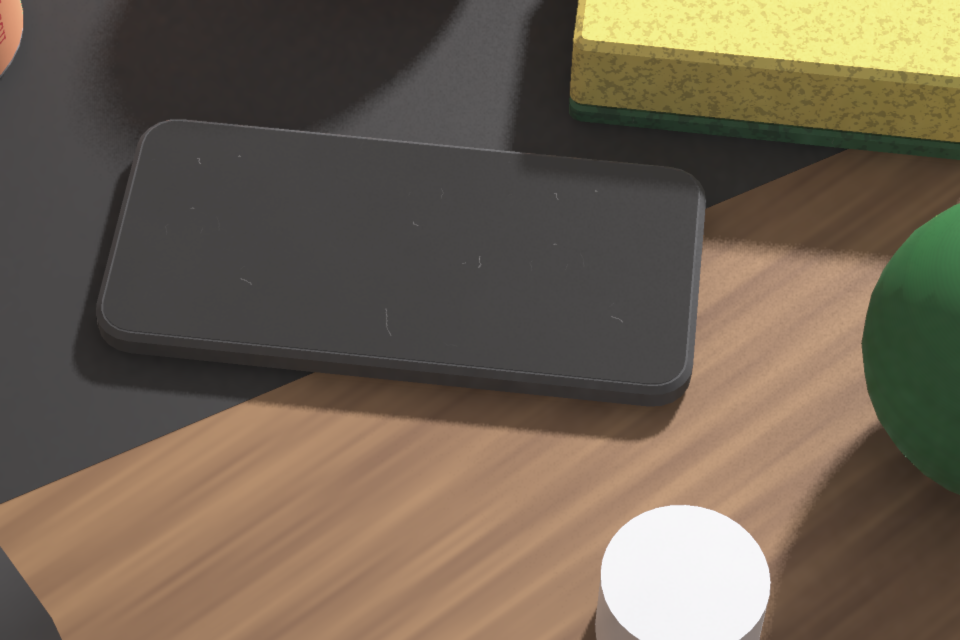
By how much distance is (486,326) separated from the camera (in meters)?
0.581

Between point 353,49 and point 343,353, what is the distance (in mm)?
104

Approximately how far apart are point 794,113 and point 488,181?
8.0cm

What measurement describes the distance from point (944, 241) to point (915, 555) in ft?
0.250

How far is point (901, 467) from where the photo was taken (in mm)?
570

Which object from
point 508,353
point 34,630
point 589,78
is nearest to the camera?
point 34,630

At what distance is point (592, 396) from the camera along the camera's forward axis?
0.576 metres

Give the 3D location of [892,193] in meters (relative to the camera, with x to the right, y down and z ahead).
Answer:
(0.105, -0.032, 0.618)

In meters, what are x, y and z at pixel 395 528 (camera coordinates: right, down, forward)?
(-0.019, 0.048, 0.558)

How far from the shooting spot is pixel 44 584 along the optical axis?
549 mm

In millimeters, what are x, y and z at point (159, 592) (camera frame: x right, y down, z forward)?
(-72, 62, 548)

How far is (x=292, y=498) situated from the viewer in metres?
0.563

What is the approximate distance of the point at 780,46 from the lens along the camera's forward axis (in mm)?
605

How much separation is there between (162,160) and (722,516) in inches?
6.87

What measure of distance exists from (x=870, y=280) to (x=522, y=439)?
0.099 m

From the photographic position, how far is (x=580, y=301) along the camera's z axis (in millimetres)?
586

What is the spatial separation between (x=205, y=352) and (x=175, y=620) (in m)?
0.070

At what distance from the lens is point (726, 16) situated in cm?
61.1

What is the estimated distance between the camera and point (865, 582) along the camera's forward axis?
0.552m

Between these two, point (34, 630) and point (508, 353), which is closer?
point (34, 630)

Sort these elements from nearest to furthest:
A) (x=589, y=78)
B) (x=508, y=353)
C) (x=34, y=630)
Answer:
(x=34, y=630) < (x=508, y=353) < (x=589, y=78)

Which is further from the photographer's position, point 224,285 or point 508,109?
point 508,109
